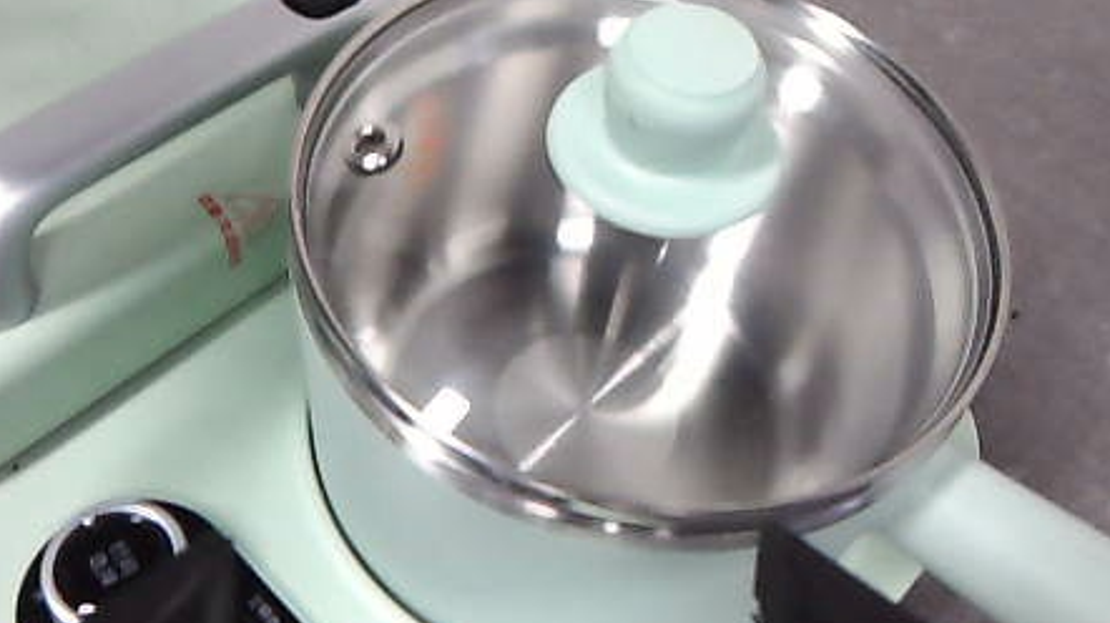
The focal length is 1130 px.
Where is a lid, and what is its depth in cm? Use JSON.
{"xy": [614, 297], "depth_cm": 28.0}
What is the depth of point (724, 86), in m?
0.211
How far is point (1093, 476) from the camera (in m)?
0.388
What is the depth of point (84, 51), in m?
0.337
